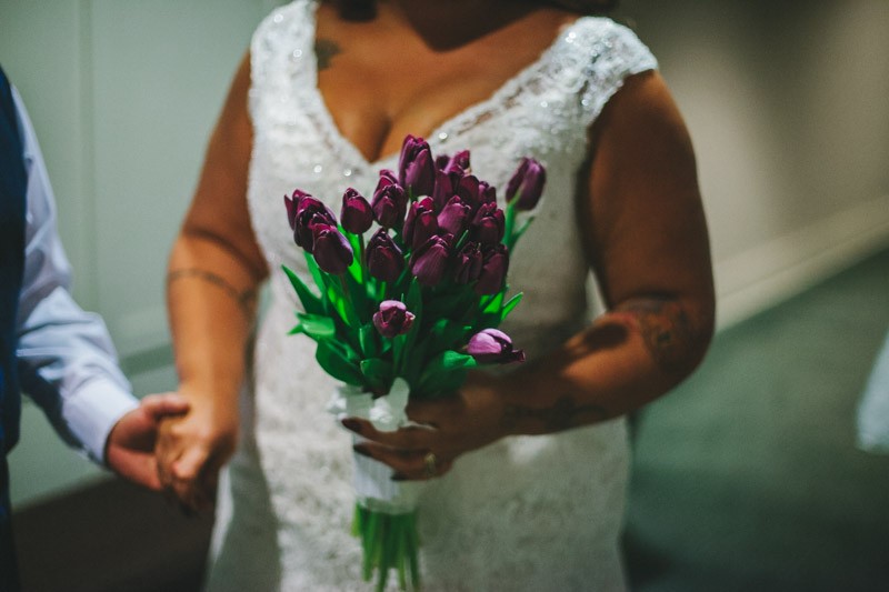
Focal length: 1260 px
**Question:** From where this photo was taken, how far away is the white ribbon wrap on stems (metres)?
**Answer:** 1.33 m

**Question:** How big is the white ribbon wrap on stems along its longest side (metres)?
**Answer:** 0.13 m

**Question:** Set the gripper width for the shirt cuff: how wide is it (metres)?
**Answer:** 0.08 m

